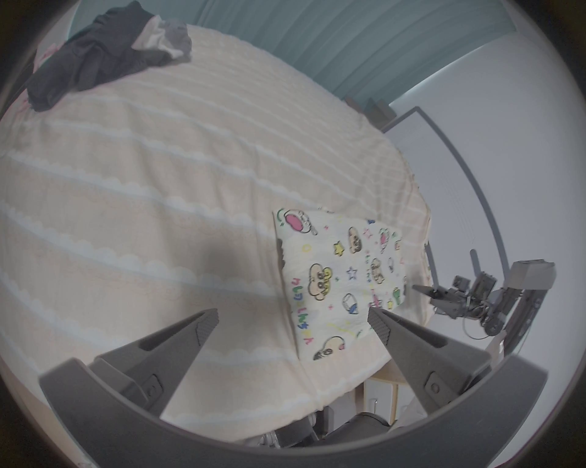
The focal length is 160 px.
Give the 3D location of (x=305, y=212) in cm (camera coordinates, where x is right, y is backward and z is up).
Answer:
(1.9, -23.0, 3.2)

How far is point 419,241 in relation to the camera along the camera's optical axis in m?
0.579

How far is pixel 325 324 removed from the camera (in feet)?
0.563

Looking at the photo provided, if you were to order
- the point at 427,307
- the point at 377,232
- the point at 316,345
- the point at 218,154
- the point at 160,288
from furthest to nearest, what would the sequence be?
the point at 427,307, the point at 377,232, the point at 218,154, the point at 316,345, the point at 160,288

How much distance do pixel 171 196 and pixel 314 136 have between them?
0.394 meters

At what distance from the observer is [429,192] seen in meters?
0.812

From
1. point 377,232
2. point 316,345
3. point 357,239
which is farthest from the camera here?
point 377,232

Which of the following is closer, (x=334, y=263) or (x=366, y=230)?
(x=334, y=263)

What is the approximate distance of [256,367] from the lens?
14.0cm

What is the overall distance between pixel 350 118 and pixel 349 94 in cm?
78.8

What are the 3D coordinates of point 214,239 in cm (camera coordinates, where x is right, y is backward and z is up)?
(-8.8, -16.7, -0.6)

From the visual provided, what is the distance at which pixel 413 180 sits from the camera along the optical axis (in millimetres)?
691

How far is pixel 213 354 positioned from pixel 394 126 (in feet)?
5.601

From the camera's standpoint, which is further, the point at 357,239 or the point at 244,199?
the point at 357,239

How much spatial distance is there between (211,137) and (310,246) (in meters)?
0.225

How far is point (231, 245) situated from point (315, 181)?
8.63 inches

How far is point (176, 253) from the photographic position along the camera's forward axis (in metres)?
0.139

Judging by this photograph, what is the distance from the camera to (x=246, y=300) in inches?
6.43

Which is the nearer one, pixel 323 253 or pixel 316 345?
pixel 316 345

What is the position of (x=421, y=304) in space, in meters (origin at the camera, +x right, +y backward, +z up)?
(0.499, -0.474, -0.273)

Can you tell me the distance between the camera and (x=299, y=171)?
0.978 ft

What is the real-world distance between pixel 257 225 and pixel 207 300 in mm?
108

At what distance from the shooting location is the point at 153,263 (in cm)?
12.2
